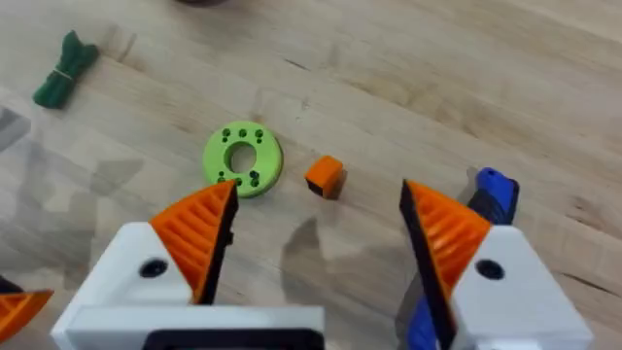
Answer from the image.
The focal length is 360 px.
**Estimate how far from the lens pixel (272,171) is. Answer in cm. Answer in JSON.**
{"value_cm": 40.0}

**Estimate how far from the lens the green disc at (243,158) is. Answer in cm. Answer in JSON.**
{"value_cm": 42.5}

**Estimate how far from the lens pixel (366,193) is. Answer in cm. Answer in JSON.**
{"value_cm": 41.0}

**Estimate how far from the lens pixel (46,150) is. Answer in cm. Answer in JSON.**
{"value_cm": 44.5}

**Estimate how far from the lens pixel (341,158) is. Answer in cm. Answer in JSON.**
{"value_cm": 42.0}

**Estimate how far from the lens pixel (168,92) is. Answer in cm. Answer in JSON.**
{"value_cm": 45.0}

